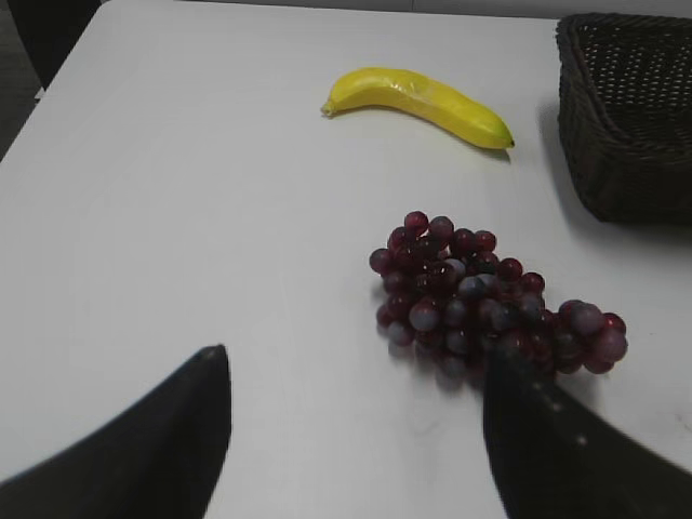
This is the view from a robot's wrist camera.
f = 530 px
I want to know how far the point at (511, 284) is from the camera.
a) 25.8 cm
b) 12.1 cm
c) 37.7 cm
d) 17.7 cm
c
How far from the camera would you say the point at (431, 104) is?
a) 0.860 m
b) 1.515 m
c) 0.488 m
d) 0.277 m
c
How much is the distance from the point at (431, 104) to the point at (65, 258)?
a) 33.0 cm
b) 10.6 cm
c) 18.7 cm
a
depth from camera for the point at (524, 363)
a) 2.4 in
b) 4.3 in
b
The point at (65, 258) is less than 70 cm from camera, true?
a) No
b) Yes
b
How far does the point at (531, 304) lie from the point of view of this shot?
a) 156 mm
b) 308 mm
b
